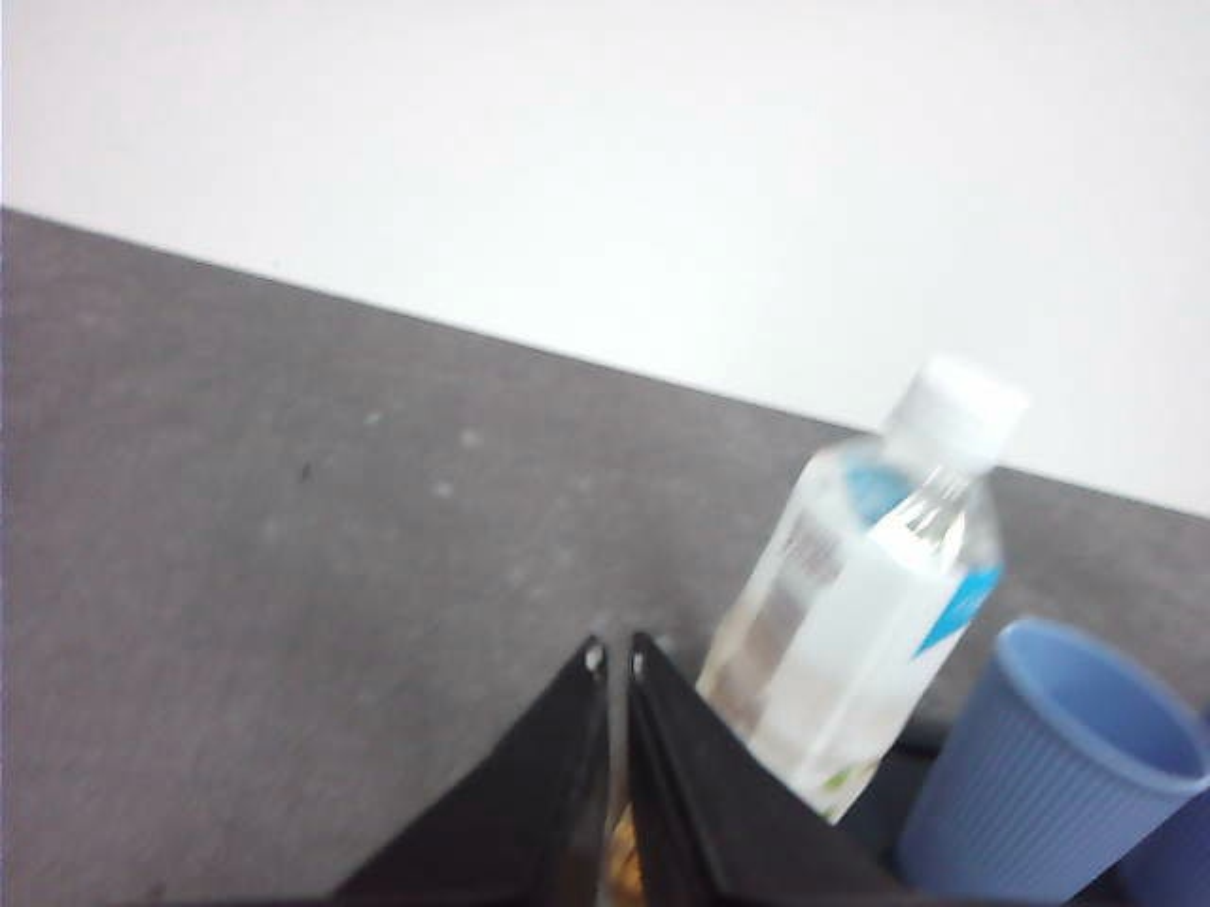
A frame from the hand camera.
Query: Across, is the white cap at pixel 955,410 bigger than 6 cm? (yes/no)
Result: no
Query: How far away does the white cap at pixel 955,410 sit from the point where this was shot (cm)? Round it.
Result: 23 cm
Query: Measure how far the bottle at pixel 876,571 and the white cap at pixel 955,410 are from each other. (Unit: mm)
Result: 48 mm
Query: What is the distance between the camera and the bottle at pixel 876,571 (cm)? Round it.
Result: 23 cm
